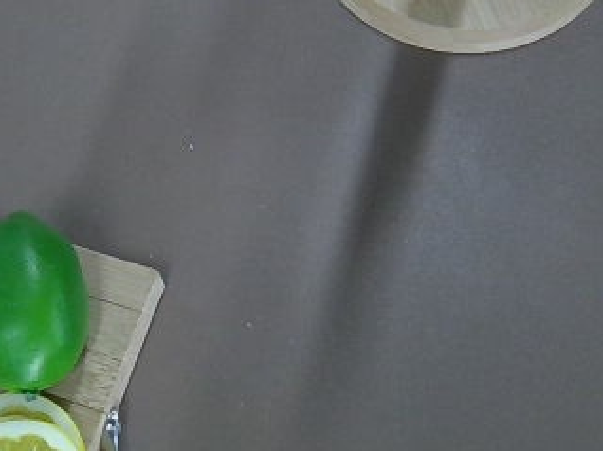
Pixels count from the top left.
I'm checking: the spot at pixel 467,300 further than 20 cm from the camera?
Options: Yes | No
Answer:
Yes
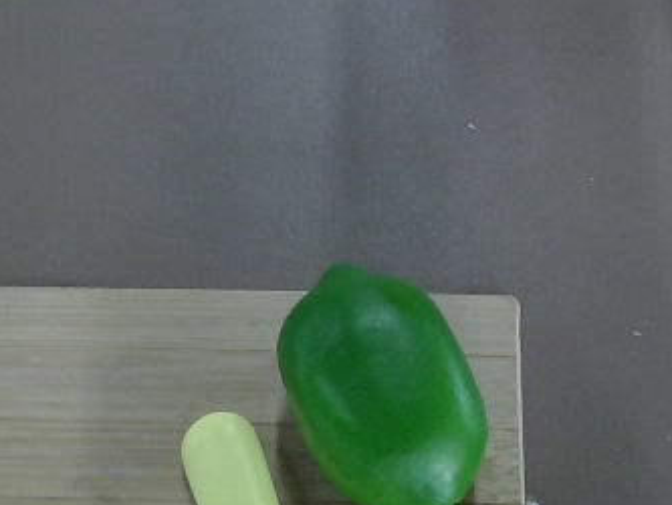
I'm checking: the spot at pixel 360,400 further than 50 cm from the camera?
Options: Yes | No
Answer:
No
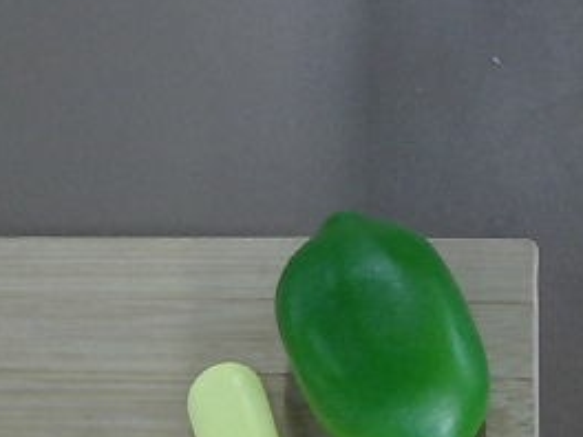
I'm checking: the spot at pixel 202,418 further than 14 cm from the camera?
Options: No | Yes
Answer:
Yes
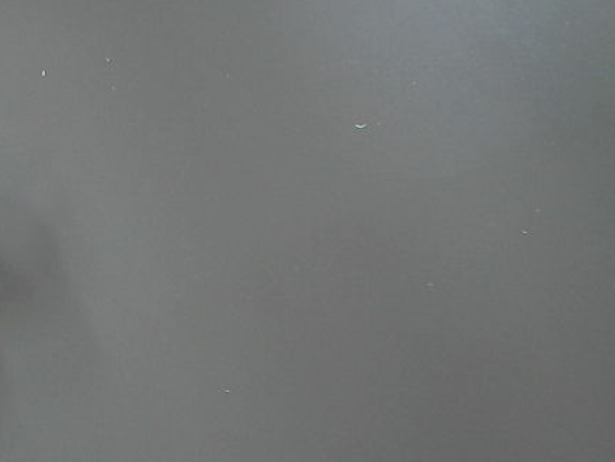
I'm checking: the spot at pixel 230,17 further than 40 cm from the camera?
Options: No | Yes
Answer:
Yes
